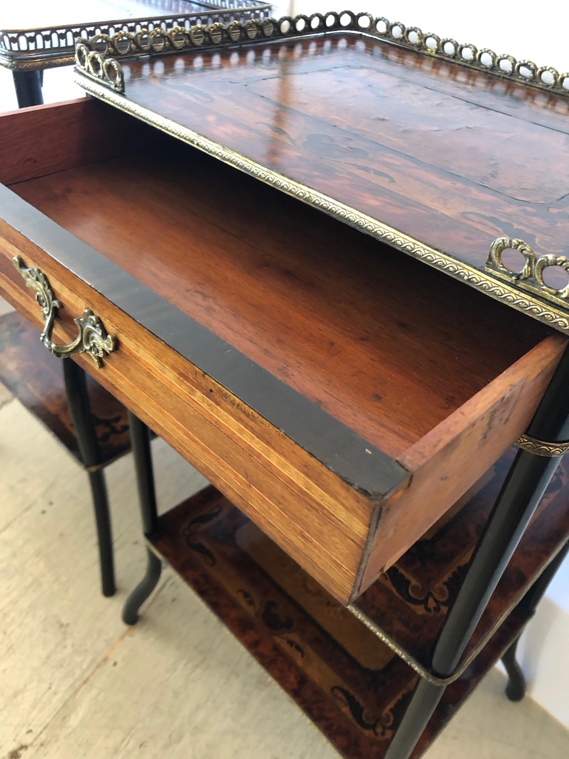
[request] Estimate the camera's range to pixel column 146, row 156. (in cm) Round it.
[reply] 116 centimetres
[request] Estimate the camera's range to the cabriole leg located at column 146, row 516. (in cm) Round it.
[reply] 116 centimetres
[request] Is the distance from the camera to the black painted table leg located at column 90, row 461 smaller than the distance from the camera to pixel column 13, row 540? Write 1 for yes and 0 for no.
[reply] 1
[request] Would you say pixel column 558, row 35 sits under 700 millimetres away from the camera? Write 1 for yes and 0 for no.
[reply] 0
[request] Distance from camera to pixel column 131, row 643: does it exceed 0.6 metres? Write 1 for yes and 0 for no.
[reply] 1
